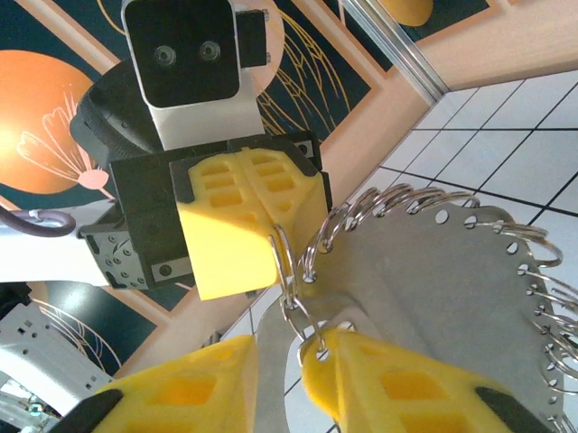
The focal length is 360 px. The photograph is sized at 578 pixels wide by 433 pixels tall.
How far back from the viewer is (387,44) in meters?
0.718

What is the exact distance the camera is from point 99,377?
46.6cm

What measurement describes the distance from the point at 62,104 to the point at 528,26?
0.775 metres

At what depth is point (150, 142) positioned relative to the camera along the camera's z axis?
0.219m

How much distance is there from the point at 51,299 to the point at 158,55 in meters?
0.801

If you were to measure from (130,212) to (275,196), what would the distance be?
0.257ft

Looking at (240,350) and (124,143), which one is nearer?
(240,350)

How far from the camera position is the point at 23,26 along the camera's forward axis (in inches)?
24.64

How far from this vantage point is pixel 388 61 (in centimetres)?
74.2

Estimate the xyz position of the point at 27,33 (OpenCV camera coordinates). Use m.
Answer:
(-0.465, -0.332, 0.630)

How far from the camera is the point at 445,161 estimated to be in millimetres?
543

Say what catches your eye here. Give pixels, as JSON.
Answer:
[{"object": "keyring", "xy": [433, 279]}]

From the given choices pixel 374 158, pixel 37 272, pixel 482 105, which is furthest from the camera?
pixel 374 158

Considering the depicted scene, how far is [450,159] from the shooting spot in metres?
0.538

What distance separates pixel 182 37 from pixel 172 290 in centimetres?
71.8

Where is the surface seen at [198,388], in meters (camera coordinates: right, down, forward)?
(-0.018, 0.033, 0.070)

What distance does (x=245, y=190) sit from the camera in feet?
0.389

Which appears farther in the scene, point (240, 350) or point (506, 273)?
point (506, 273)
